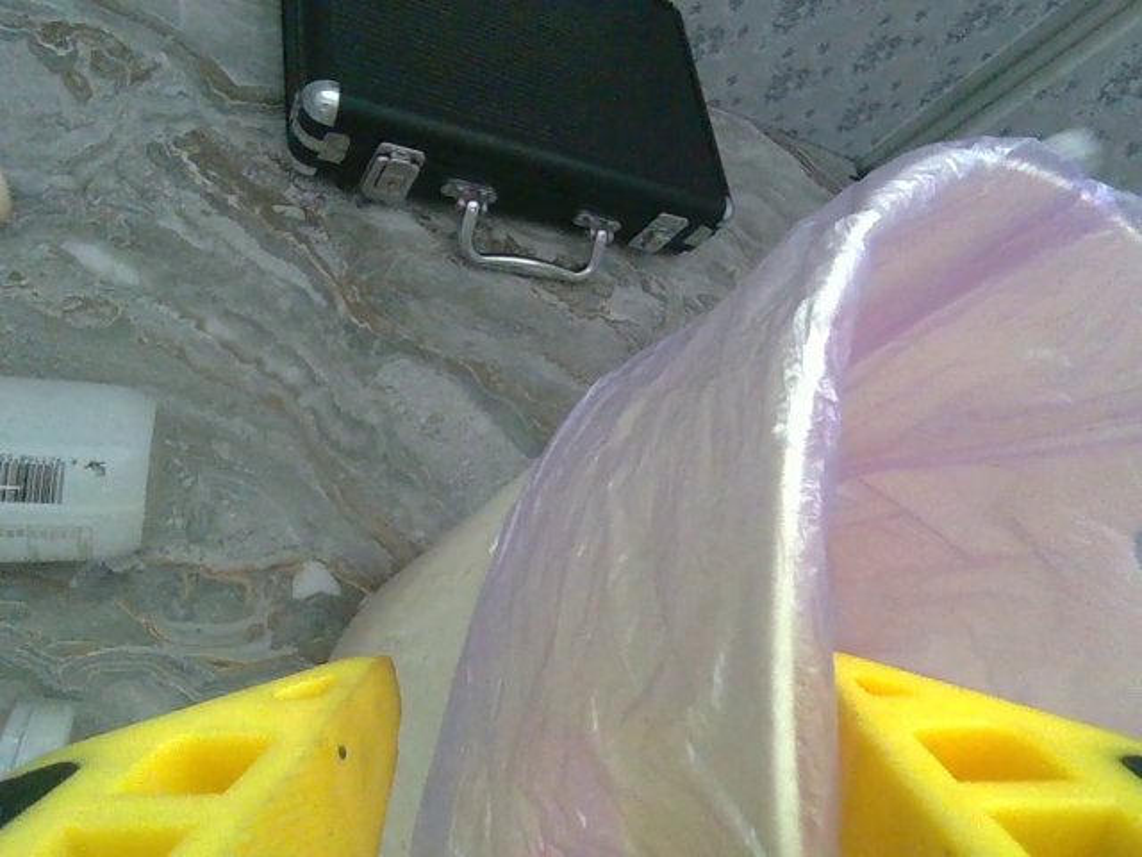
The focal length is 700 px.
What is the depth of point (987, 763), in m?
0.070
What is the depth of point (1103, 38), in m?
0.641
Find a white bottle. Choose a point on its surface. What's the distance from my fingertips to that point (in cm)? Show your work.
Where the fingertips would meet: pixel (589, 693), depth: about 9.3 cm
White bottle: pixel (74, 438), depth: about 23.9 cm
Forward = object depth - fingertip depth = 23.9 - 9.3 = 14.6 cm
Right of the fingertips: about -17.6 cm
Down from the fingertips: about -3.2 cm
Straight-line distance = sqrt(forward^2 + right^2 + down^2) = sqrt(14.6^2 + (-17.6)^2 + (-3.2)^2) = 23.1 cm
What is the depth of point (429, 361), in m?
0.402
